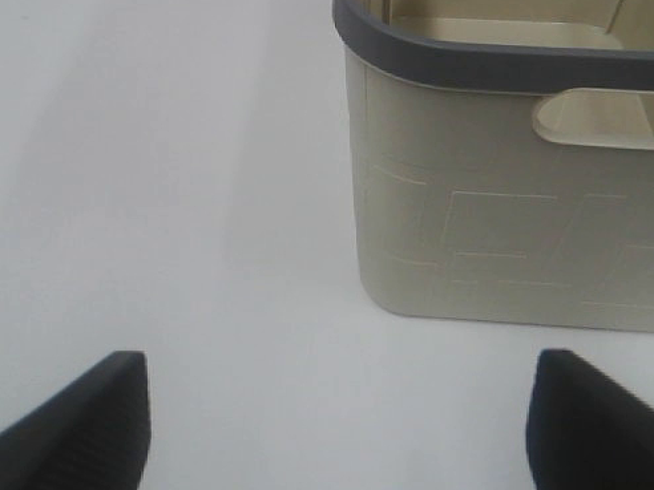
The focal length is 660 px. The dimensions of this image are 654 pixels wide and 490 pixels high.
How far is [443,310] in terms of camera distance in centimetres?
39.5

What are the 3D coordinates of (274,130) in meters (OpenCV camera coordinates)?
(-0.041, -0.088, 0.512)

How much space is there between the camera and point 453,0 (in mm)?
586

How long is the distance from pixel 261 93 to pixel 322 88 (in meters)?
0.050

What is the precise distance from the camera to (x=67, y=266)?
0.433 m

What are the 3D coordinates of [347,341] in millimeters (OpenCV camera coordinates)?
(12, 58, 401)

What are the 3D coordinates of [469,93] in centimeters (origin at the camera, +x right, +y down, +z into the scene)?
(5.4, -5.7, 25.0)

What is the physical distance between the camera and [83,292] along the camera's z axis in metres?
0.421

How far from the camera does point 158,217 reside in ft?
1.506

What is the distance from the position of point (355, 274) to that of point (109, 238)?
16.6 centimetres

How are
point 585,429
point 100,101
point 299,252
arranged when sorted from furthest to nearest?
point 100,101, point 299,252, point 585,429

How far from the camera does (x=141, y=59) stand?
0.564 metres

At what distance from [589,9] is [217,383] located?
1.491 feet

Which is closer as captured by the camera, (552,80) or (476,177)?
(552,80)

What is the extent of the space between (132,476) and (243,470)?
0.848 ft

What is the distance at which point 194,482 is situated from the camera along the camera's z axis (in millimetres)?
352

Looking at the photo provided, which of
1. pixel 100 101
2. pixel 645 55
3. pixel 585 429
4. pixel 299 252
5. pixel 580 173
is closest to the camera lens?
pixel 585 429

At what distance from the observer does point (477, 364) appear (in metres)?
0.393

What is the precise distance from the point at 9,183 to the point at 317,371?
0.261m

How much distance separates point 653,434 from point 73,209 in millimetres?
436

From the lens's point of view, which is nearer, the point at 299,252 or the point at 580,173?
the point at 580,173

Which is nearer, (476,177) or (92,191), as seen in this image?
(476,177)

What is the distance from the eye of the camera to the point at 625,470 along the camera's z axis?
0.086 m
